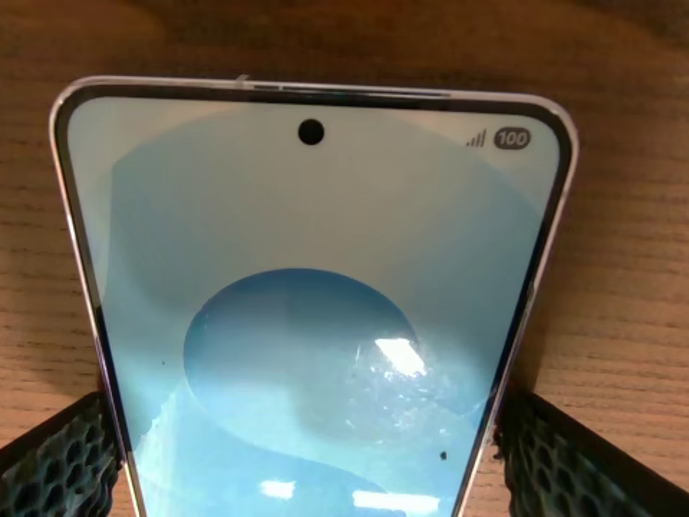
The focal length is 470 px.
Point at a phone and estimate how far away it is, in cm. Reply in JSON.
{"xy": [315, 221], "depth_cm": 6.9}
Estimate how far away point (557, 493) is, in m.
0.081
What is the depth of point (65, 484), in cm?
8.1
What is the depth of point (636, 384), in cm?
9.1
